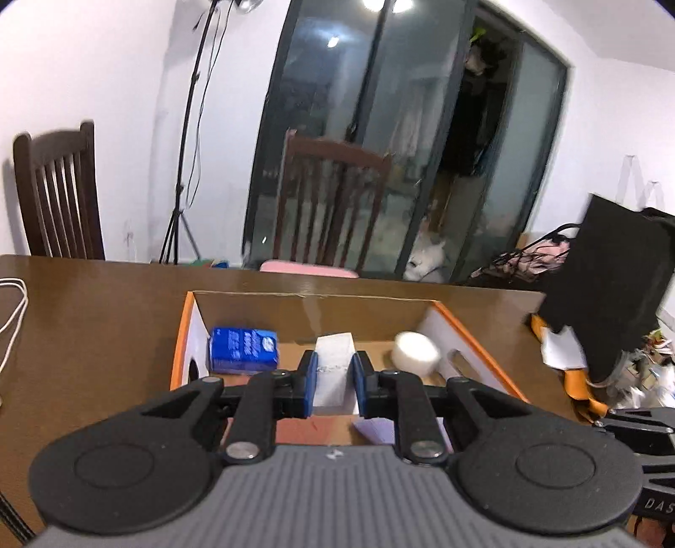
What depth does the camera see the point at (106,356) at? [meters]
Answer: ~0.29m
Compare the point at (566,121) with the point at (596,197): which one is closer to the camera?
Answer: The point at (596,197)
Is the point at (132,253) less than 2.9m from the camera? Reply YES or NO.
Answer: YES
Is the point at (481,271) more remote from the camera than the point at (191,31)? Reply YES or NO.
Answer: YES
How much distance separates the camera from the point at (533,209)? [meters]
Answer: ~2.34m
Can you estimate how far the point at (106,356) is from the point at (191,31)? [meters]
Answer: ~1.72m
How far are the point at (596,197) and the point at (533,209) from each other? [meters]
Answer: ~2.22m
